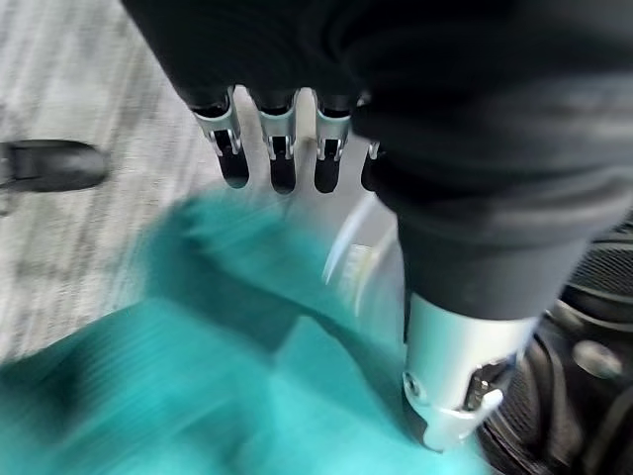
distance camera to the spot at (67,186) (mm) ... 432
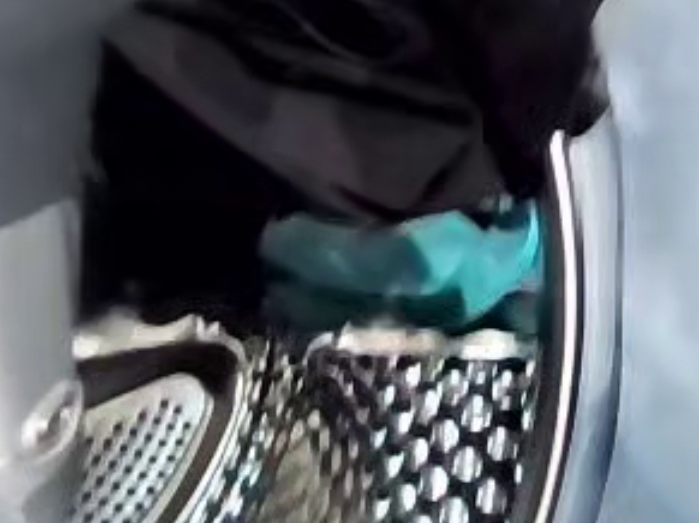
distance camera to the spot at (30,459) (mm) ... 114
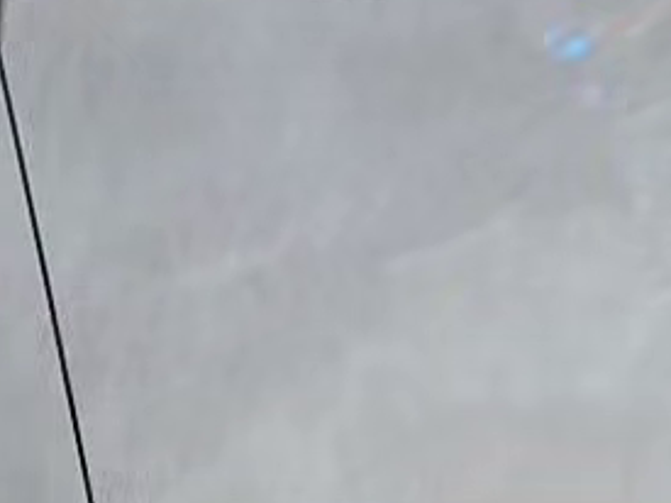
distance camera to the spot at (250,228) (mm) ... 508
